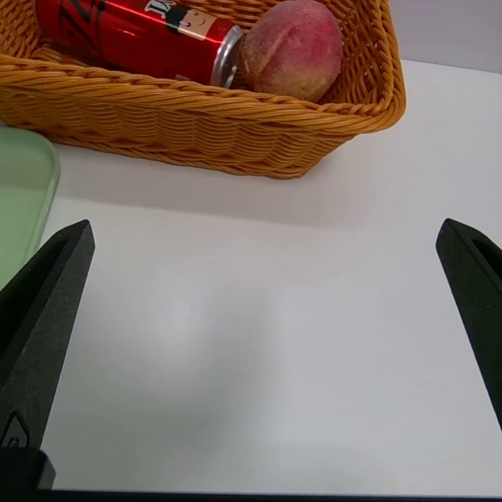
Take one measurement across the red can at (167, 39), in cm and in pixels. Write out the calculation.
Actual size ≈ 15.3 cm
Opposite edges: (38, 21), (237, 49)
Apparent size = √((237 - 38)² + (49 - 21)²) = 201 px
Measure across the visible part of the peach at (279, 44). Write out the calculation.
Actual size ≈ 7.1 cm
Opposite edges: (243, 38), (342, 56)
Apparent size = √((342 - 243)² + (56 - 38)²) = 101 px
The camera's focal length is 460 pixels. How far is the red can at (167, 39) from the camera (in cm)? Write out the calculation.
Distance from the camera = focal length · actual size / apparent size = 460 · 15.3 / 201 = 35.0 cm
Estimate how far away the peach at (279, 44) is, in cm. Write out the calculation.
Distance from the camera = focal length · actual size / apparent size = 460 · 7.1 / 101 = 32.3 cm
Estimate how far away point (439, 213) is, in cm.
34.7
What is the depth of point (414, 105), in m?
0.41
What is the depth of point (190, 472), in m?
0.22
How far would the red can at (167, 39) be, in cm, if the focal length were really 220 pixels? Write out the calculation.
Distance from the camera = focal length · actual size / apparent size = 220 · 15.3 / 201 = 16.7 cm
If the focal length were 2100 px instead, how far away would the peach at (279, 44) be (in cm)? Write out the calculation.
Distance from the camera = focal length · actual size / apparent size = 2100 · 7.1 / 101 = 147.6 cm
